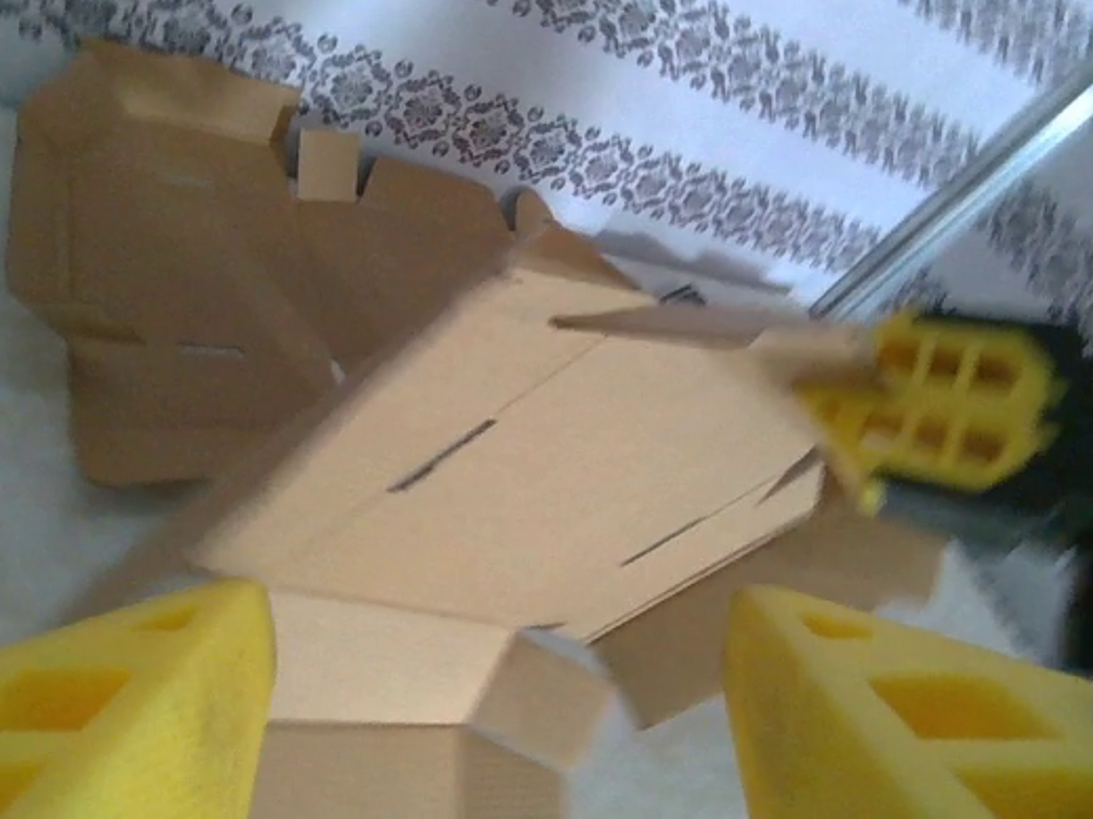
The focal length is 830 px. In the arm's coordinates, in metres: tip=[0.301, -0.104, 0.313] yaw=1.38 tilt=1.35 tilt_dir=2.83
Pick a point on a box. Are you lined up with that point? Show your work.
Box: at (507, 484)
Spot straight below the gripper: below the image
Gap right in the image ≈ 0.056 m
Gap up in the image ≈ 0.110 m
Image right, in the arm's axes = (cos(yaw), sin(yaw)) = (cos(1.38), sin(1.38)) = (0.190, 0.982)
Image up, in the arm's axes = (-sin(yaw), cos(yaw)) = (-0.982, 0.190)
Move = gap right · image right + gap up · image up = 0.056 · (0.190, 0.982) + 0.110 · (-0.982, 0.190) = (-0.097, 0.076) m
Target = tip + move = (0.301, -0.104) + (-0.097, 0.076) = (0.204, -0.028) m
Distance to move = √((-0.097)² + 0.076²) = 0.123 m
Lined up (within 0.02 m)? 0.123 ≥ 0.02, so no
